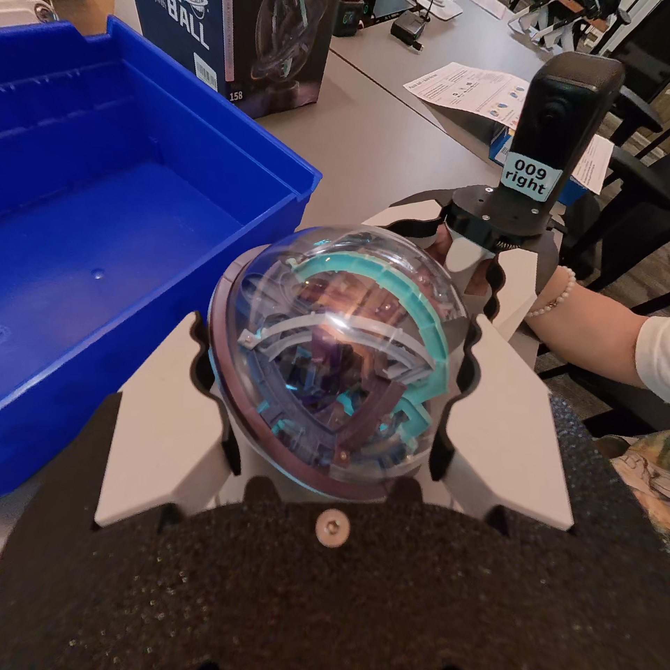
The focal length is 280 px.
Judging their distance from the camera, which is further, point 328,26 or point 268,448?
point 328,26

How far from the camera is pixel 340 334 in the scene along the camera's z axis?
11.3cm

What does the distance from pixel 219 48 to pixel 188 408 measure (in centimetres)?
40.1

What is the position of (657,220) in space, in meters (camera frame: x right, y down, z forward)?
(0.900, -0.321, 0.785)

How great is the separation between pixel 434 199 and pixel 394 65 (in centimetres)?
58.7

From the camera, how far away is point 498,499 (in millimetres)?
58

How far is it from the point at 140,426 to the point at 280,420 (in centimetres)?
5.0

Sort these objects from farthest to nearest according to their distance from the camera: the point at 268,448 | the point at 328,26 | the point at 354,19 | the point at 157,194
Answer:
the point at 354,19 → the point at 328,26 → the point at 157,194 → the point at 268,448

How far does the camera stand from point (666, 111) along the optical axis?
10.304ft

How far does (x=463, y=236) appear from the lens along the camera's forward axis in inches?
9.09

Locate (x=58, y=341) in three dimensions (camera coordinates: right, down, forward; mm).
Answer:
(-204, 5, 208)

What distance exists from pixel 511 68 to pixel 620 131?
49.6 centimetres

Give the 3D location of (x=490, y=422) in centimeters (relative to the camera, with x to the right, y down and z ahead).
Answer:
(4.1, 2.3, 7.5)

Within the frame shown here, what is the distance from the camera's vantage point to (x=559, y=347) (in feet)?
1.178

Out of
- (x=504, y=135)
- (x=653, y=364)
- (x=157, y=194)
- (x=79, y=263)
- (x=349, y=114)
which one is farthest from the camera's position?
(x=504, y=135)

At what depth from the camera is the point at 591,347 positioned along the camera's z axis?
1.150 feet

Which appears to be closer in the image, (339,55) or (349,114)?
(349,114)

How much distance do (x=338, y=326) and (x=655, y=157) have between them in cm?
491.3

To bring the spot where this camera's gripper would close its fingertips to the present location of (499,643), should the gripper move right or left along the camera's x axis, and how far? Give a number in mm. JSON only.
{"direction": "right", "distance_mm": 23}

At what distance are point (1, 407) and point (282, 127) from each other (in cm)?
43.0

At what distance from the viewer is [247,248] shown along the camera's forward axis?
0.648ft

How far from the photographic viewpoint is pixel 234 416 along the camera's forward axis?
0.372 ft

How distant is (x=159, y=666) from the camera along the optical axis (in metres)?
0.036

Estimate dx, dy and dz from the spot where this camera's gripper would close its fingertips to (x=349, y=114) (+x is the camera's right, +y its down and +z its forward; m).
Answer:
(0.023, -0.346, 0.307)

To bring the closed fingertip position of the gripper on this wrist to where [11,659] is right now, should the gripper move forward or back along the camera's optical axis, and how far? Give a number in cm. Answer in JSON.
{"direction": "back", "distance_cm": 11.3}

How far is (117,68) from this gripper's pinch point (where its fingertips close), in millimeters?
295
